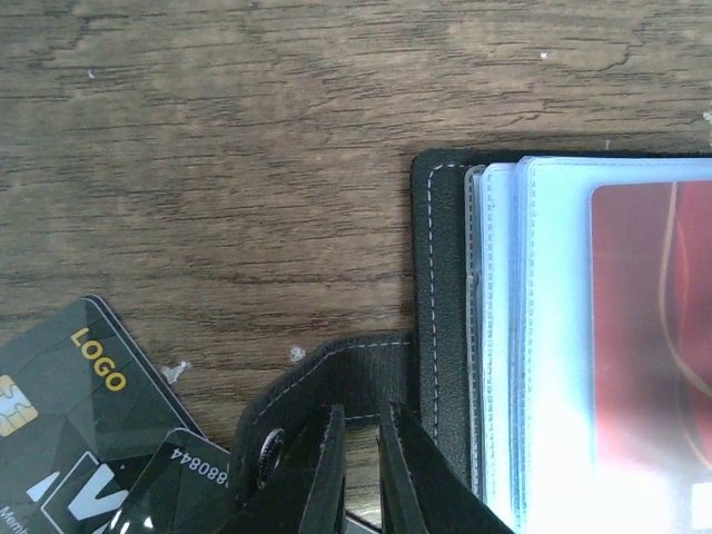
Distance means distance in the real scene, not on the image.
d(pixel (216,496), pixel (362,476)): 33 mm.
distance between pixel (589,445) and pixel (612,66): 91 mm.
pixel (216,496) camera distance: 97 mm.
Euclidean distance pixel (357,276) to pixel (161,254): 43 mm.
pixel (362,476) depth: 103 mm.
